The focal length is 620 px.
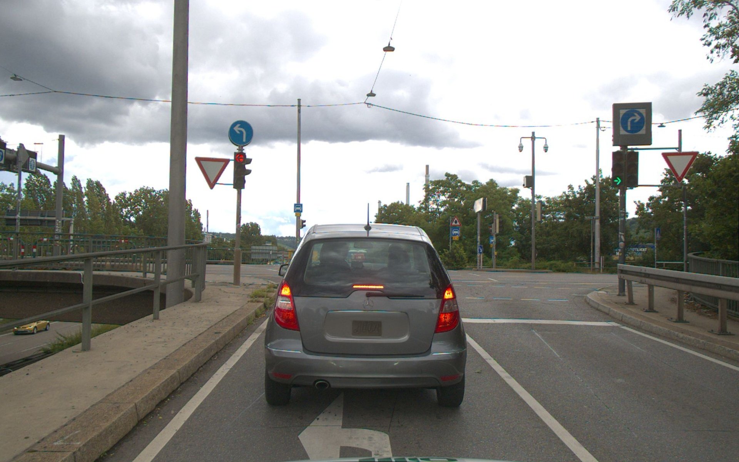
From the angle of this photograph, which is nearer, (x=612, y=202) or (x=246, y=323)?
(x=246, y=323)

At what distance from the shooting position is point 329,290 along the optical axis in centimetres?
516

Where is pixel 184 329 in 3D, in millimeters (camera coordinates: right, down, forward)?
(-2519, 1280, 8179)

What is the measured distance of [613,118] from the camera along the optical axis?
1545 cm

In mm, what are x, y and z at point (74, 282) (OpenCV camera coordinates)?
(-7927, 1391, 16387)

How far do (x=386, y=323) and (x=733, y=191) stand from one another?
1345cm

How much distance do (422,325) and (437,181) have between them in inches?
2765

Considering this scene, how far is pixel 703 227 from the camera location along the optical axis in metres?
17.0

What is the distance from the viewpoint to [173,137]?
11513 millimetres

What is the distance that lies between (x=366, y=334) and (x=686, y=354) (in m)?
5.17

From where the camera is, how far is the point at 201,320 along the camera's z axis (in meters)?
9.19

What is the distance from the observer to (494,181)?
61.3 m

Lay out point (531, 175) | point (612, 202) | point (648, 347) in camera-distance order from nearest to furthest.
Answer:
1. point (648, 347)
2. point (531, 175)
3. point (612, 202)

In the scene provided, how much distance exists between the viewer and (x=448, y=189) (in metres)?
77.8

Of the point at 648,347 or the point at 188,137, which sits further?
the point at 188,137

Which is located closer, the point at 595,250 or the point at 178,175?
the point at 178,175

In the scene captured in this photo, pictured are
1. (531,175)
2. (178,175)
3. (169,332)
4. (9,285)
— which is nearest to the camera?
(169,332)

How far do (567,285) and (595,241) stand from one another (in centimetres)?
3073

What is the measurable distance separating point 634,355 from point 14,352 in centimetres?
4934

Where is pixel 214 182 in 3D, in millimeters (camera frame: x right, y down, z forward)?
(-3900, -1030, 15035)

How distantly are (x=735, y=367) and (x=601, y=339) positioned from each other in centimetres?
213

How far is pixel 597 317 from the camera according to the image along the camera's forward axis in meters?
12.0

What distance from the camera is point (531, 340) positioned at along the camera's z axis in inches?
355
